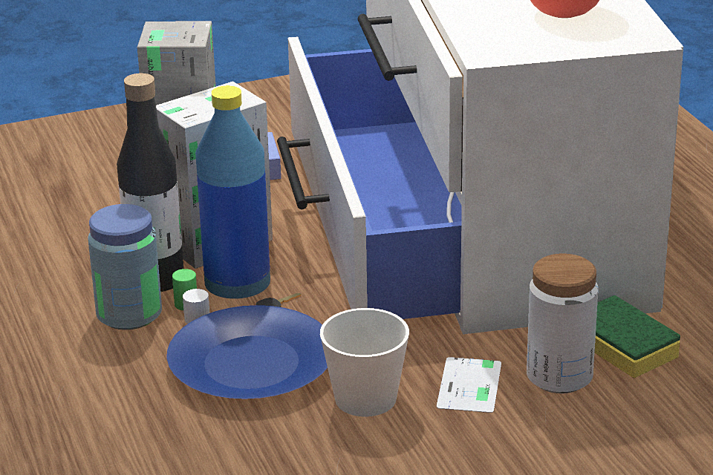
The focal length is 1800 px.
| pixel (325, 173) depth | 6.2 ft |
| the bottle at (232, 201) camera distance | 5.9 ft |
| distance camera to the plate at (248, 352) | 5.8 ft |
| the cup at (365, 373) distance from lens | 5.4 ft |
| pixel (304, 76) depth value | 6.6 ft |
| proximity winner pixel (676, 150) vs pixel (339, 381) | Pixel (339, 381) |
